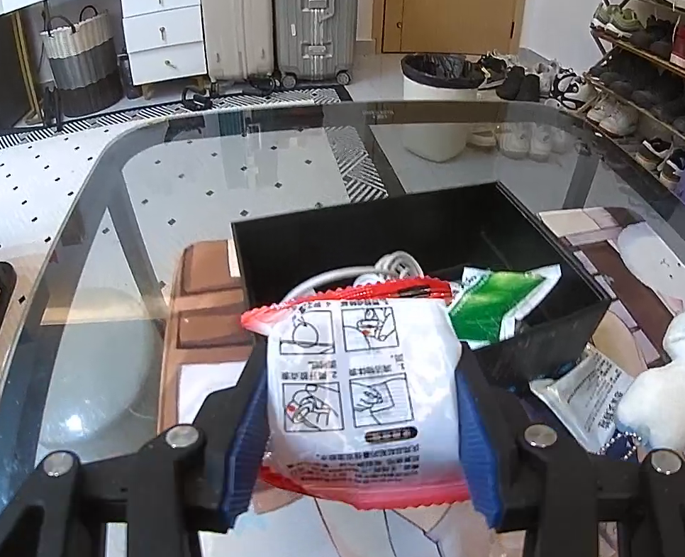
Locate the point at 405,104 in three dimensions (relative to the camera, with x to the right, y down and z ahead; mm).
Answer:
(87, -243, 572)

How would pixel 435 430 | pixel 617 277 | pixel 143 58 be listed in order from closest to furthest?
1. pixel 435 430
2. pixel 617 277
3. pixel 143 58

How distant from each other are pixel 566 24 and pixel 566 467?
8.293 feet

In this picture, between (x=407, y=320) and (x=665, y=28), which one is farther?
(x=665, y=28)

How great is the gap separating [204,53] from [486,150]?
1.589 meters

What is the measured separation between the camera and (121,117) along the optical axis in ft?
5.274

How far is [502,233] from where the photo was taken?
0.902 ft

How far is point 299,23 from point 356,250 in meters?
1.681

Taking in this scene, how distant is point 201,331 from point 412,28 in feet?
7.895

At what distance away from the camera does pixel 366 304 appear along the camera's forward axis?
11.8 centimetres

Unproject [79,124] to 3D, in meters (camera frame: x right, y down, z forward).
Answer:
(-1.171, -0.644, 1.575)

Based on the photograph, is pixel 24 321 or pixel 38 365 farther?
pixel 24 321

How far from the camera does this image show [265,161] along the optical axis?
457mm

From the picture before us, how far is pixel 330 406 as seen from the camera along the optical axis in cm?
10.1

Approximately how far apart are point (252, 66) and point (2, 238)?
4.059 ft

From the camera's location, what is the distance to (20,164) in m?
1.343

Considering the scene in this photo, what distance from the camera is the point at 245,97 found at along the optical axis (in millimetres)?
1701

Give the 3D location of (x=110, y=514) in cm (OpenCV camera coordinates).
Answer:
(-4.5, 4.7, 6.7)

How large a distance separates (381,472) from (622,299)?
0.955 ft

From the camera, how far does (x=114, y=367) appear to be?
252 millimetres

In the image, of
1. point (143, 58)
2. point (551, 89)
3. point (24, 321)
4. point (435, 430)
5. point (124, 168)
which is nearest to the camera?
point (435, 430)

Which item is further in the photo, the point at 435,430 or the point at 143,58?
the point at 143,58

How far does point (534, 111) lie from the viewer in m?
0.585
